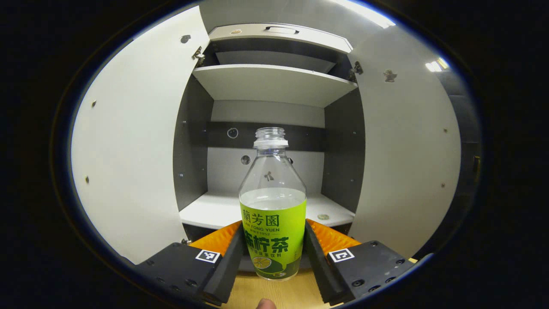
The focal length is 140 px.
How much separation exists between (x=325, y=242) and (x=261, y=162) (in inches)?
3.70

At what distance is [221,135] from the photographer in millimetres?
521

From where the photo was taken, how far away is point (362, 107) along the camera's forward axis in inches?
12.37

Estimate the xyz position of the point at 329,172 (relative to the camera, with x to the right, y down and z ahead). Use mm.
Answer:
(226, 72, 522)

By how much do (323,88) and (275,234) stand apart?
0.48 metres

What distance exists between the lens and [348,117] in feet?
1.30

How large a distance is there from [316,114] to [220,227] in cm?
60.3

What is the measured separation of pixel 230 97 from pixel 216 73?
7.48 inches

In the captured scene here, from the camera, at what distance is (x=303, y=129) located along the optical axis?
1.855 ft

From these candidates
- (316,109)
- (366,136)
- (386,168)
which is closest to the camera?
(386,168)

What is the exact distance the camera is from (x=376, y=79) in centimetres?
22.5

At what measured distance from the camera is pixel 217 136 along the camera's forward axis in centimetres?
51.8

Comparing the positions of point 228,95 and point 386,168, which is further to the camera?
point 228,95

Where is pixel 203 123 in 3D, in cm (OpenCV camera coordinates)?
(-25.8, -14.1, 44.6)

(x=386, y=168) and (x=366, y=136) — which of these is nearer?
(x=386, y=168)

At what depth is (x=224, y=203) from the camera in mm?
419

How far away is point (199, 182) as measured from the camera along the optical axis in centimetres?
43.5

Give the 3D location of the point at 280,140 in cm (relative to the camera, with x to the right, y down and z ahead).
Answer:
(0.5, -1.5, 11.1)

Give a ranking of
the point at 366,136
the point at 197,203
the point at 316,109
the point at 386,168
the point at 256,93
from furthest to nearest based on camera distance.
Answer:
1. the point at 316,109
2. the point at 256,93
3. the point at 197,203
4. the point at 366,136
5. the point at 386,168

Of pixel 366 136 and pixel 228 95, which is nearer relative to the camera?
pixel 366 136

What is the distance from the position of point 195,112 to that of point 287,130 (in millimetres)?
362

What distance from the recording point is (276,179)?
10.4cm

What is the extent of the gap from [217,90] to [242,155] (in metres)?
0.30
